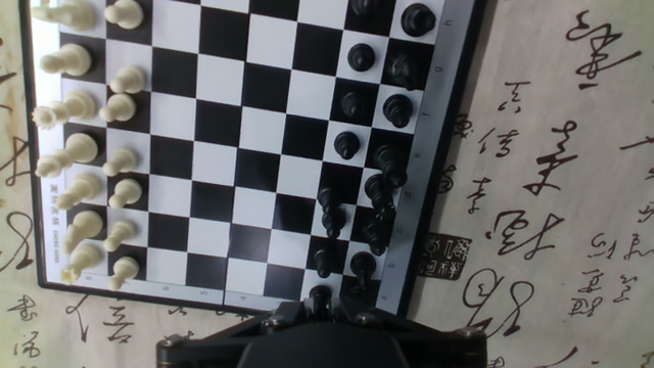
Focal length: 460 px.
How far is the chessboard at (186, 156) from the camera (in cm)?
24.5
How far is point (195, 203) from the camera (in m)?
0.254
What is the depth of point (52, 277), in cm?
27.2
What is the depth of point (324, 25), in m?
0.221
